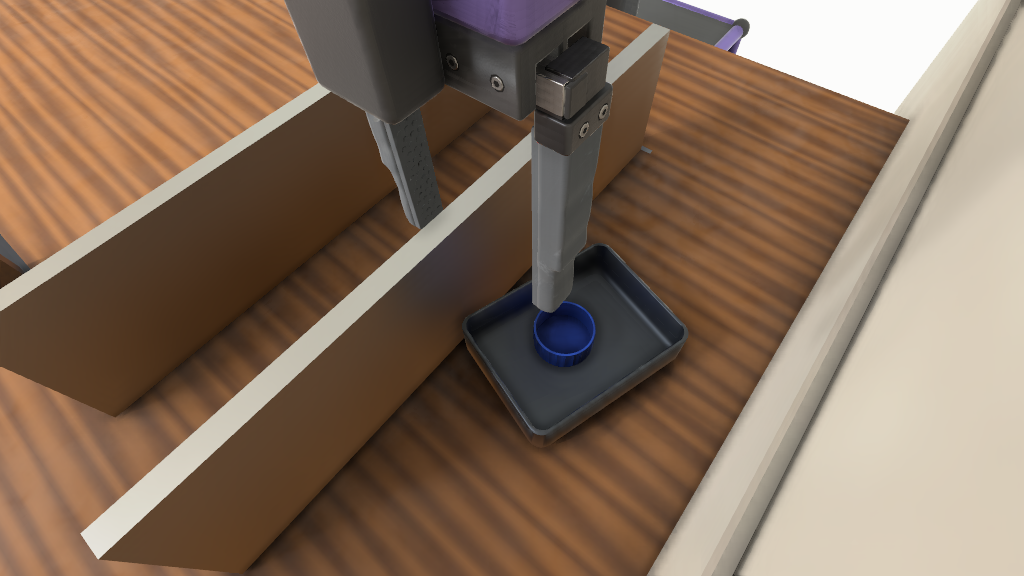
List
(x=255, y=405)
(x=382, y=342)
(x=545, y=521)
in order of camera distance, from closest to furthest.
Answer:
(x=255, y=405)
(x=382, y=342)
(x=545, y=521)

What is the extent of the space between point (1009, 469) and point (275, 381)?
251mm

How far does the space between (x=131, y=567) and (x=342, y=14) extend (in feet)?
1.188

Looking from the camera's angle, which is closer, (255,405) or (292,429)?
(255,405)

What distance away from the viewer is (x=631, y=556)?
0.302 metres

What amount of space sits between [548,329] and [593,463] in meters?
0.100

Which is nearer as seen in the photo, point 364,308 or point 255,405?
point 255,405

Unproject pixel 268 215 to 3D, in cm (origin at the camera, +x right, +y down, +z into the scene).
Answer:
(-18.0, -5.4, 37.0)

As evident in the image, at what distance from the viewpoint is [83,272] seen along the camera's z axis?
28.9cm

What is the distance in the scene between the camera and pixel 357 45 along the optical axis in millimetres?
113

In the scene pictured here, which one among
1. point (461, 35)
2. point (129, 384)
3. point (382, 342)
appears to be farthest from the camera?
point (129, 384)

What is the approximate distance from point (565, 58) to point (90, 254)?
304 mm

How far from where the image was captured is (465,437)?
0.343 m

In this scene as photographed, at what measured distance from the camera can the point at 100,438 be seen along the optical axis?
0.350m

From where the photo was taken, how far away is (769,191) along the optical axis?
45.3 cm

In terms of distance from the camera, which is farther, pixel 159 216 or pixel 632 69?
pixel 632 69

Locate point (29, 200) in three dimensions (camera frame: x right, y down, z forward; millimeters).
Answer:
(-457, -83, 474)

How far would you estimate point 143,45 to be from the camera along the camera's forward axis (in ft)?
1.989

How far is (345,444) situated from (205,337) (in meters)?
0.157

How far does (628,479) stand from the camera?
32.5cm

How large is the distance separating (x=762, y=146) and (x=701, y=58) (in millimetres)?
146

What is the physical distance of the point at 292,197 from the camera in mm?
379

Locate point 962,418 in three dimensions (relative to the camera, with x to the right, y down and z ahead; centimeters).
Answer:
(8.5, 2.5, 9.5)
